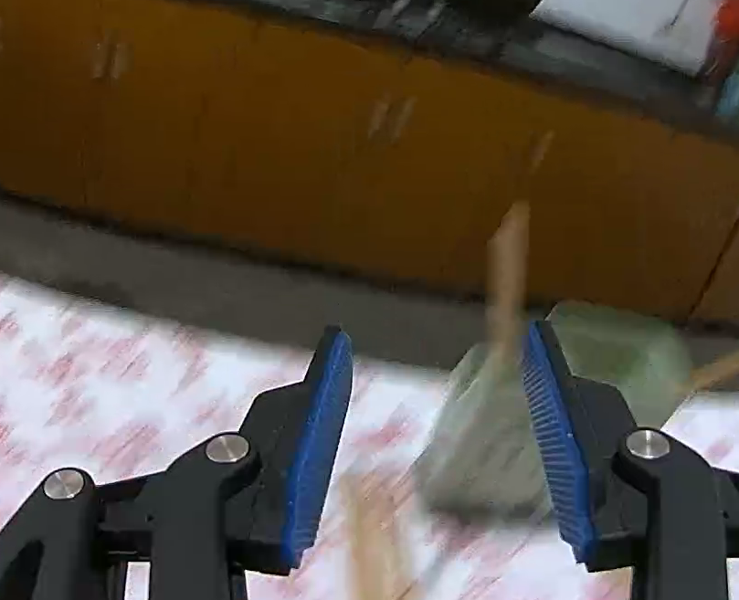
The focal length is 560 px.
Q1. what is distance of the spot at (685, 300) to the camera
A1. That's 173.5 centimeters.

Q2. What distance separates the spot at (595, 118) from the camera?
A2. Maybe 137.3 centimeters.

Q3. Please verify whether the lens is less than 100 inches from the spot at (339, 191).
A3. Yes.

